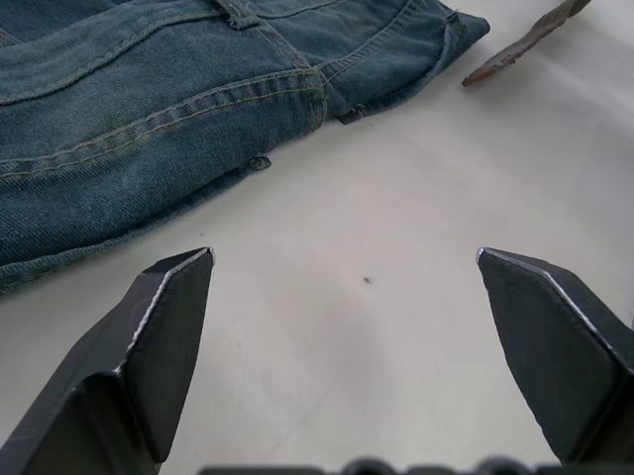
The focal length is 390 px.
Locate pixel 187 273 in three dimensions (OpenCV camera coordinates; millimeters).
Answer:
(-27, 8, 82)

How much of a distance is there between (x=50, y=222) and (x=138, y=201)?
31 mm

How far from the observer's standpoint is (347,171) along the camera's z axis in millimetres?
199

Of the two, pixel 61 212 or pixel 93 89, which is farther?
pixel 93 89

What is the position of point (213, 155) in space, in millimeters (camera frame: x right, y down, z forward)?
(-47, -36, 179)

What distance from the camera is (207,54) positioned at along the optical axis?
20.1 cm

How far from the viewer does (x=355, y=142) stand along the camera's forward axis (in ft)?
0.701

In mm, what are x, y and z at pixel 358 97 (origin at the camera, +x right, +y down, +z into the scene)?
(24, -81, 227)

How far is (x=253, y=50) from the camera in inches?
8.31

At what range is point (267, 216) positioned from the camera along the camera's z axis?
172mm

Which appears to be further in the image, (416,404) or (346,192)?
(346,192)

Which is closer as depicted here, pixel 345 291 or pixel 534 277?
pixel 534 277

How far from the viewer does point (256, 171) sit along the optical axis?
0.609ft

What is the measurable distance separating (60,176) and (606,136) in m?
0.342

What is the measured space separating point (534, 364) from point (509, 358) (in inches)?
0.40

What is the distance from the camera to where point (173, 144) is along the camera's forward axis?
0.176 metres

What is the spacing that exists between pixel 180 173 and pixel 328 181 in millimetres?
69

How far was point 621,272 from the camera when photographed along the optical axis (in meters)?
0.204

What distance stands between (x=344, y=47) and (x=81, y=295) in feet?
0.660

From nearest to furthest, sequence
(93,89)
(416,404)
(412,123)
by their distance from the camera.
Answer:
(416,404), (93,89), (412,123)

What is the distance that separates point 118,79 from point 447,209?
17.3 centimetres

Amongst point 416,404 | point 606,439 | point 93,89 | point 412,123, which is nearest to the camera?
point 606,439

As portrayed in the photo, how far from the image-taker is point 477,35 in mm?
296
